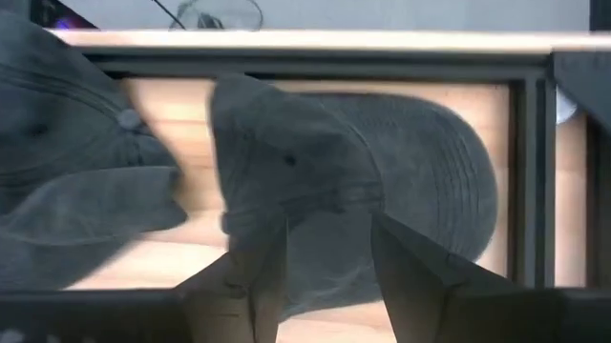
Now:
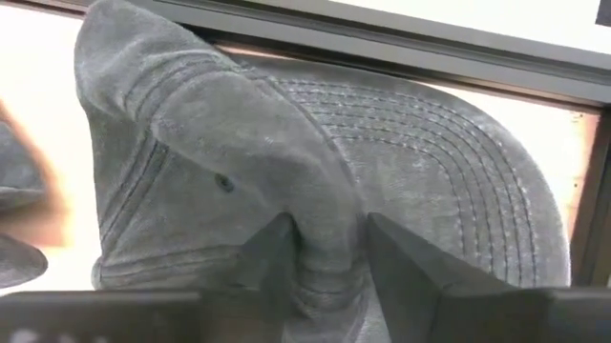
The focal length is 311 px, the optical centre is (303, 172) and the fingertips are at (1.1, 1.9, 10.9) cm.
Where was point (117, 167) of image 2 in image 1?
[229, 160]
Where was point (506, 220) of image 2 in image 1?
[456, 158]
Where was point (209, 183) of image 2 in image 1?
[281, 162]
